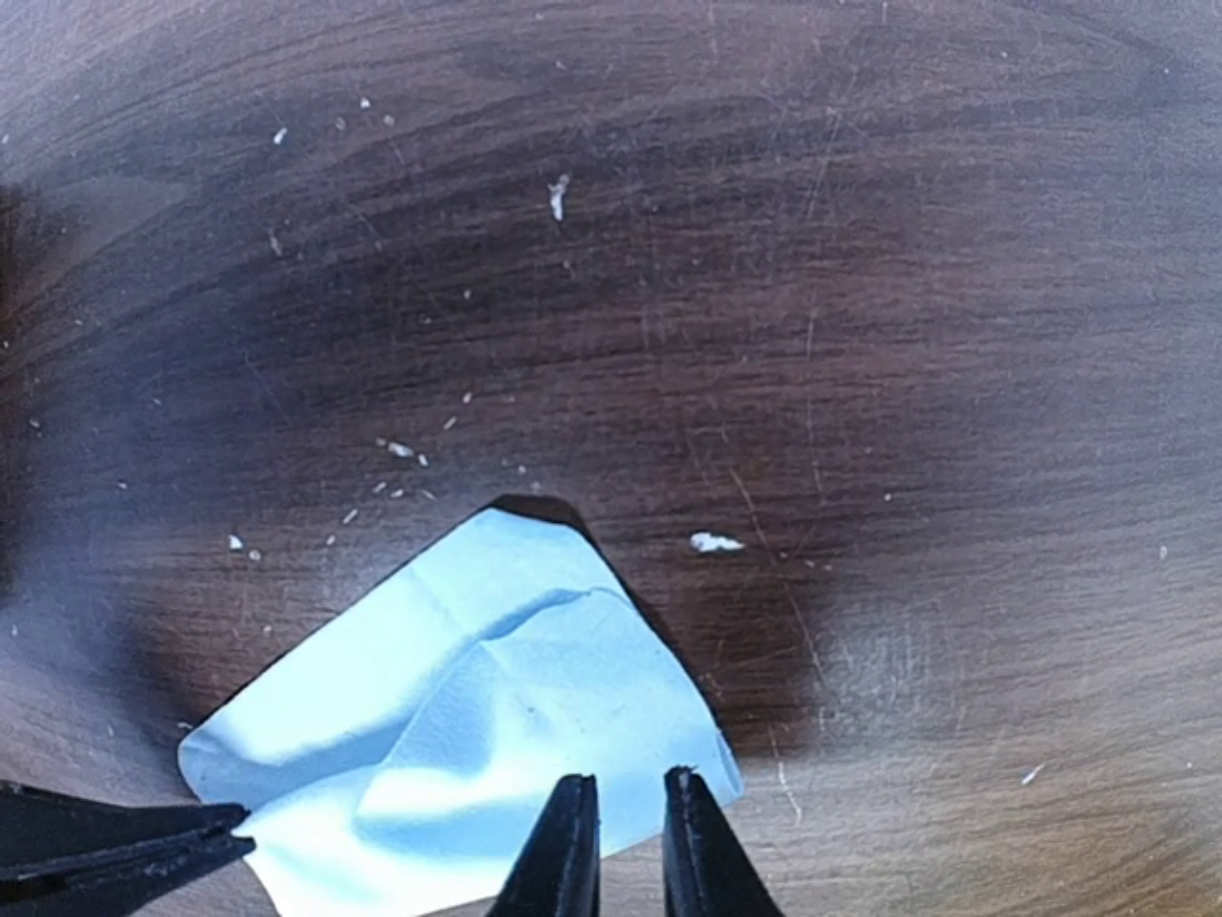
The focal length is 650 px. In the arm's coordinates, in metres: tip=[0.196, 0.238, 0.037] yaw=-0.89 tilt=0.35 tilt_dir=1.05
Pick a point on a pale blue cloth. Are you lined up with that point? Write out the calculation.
Pale blue cloth: pixel (396, 753)
Where the gripper would land: (647, 723)
Gap right in the image ≈ -0.056 m
Gap up in the image ≈ -0.013 m
Image right, in the arm's axes = (cos(yaw), sin(yaw)) = (cos(-0.89), sin(-0.89)) = (0.629, -0.777)
Image up, in the arm's axes = (-sin(yaw), cos(yaw)) = (0.777, 0.629)
Move = gap right × image right + gap up × image up = -0.056 × (0.629, -0.777) + (-0.013) × (0.777, 0.629) = (-0.045, 0.035) m
New position = tip + move = (0.196, 0.238) + (-0.045, 0.035) = (0.151, 0.273) m
Distance to move = √((-0.045)² + 0.035²) = 0.057 m
Lined up (within 0.02 m)? 0.057 ≥ 0.02, so no
